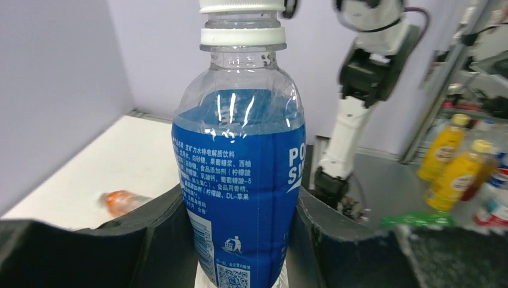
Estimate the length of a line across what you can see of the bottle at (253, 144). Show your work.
Real size ≈ 4.5 cm
Opposite edges: (173, 144), (305, 144)
Apparent size = 305 − 173 = 132 px
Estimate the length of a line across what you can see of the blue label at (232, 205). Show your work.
Real size ≈ 3.9 cm
Opposite edges: (186, 205), (294, 207)
Apparent size = √((294 − 186)² + (207 − 205)²) = 108 px
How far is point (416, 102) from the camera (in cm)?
79.5
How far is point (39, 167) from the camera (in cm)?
71.2
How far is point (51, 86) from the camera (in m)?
0.700
